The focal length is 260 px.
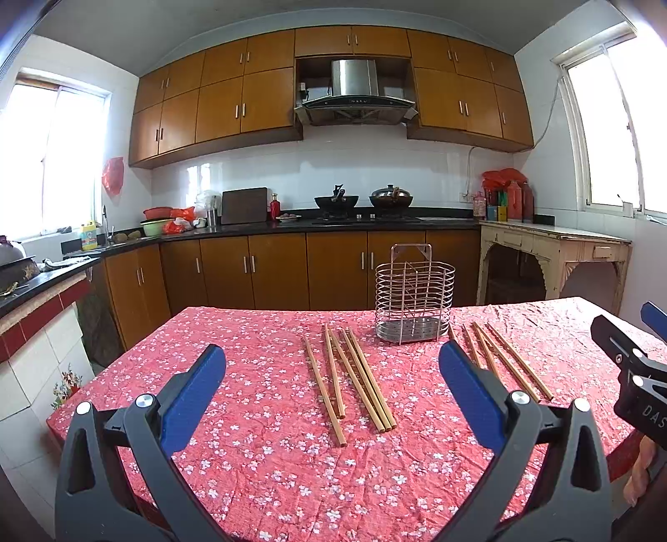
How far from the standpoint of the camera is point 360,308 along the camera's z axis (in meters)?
1.674

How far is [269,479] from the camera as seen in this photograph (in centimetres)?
18.0

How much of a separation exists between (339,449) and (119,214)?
2.460 meters

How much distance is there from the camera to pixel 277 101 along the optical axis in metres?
1.544

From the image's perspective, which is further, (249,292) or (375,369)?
(249,292)

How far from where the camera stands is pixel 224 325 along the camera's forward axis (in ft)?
1.716

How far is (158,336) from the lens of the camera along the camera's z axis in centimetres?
43.8

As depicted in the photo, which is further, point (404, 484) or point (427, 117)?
point (427, 117)

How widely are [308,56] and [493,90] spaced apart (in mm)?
1527

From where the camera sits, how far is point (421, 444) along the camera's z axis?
0.218 metres

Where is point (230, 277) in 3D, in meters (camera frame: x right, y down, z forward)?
(-0.693, 0.047, 1.647)

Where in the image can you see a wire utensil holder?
(415, 294)

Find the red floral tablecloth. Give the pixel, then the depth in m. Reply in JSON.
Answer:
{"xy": [259, 459], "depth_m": 0.204}

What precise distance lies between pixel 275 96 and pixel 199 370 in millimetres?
1989

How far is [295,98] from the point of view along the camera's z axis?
5.059ft

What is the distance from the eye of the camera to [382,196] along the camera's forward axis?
170.4 centimetres

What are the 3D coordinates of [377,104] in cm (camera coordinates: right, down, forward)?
(30.3, -113.9, 147.9)

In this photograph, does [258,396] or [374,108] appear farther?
[374,108]

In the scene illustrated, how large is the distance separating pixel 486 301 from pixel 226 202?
2140mm
